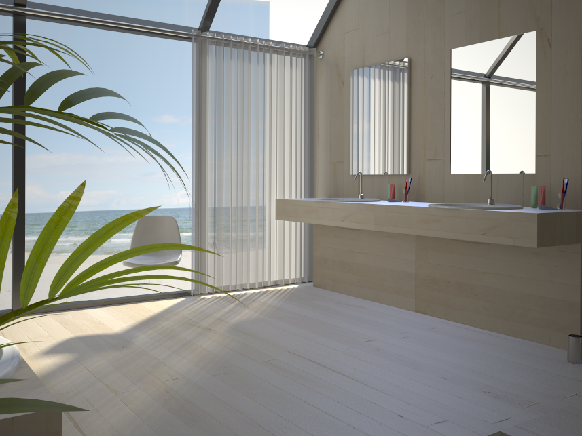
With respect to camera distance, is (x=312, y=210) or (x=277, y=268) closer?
(x=312, y=210)

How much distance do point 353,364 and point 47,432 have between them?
1.51 meters

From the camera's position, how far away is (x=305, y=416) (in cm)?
243

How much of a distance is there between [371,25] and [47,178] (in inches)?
432

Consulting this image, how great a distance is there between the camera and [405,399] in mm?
2626

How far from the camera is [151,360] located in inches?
124

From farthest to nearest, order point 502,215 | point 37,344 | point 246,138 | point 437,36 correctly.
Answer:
point 246,138
point 437,36
point 37,344
point 502,215

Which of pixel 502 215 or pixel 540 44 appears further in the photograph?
pixel 540 44

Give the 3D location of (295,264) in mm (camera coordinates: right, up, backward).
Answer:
(41, -399, -5262)

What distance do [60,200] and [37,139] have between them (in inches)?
58.9

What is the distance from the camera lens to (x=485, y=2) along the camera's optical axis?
3.86m

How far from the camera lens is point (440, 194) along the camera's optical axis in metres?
4.25

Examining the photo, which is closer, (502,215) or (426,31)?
(502,215)

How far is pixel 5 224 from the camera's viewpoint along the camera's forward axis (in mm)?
520

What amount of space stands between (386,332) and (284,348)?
0.72 meters

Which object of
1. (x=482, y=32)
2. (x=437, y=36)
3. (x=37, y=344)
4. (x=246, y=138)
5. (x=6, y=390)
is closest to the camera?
(x=6, y=390)

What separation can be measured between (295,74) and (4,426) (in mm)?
3790

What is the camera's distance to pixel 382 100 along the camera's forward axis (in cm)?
465

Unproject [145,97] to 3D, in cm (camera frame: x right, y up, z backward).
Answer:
(-355, 295, -1449)

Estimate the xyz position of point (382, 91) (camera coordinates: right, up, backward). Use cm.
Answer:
(72, 99, -465)

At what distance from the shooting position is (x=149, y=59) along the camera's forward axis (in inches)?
569

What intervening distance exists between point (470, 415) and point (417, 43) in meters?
2.82

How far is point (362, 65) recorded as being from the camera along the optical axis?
4858 millimetres
